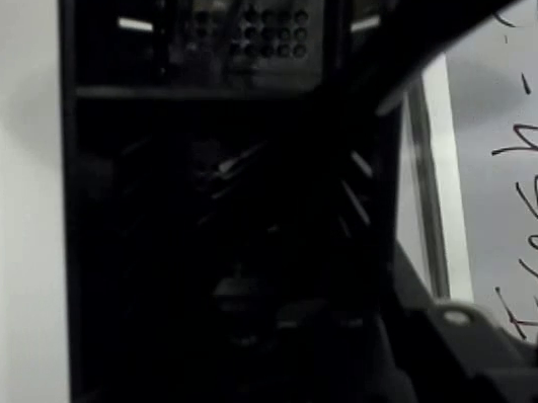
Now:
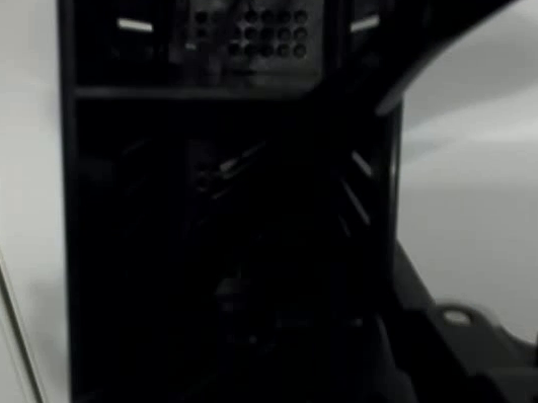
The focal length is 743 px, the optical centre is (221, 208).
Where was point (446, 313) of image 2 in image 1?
on the gripper
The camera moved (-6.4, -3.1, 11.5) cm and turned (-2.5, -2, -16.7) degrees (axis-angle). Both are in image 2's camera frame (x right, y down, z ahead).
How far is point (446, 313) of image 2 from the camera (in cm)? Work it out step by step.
Match in image 1: it moves with the camera, so can't triangulate
Estimated depth ≈ 13.0 cm
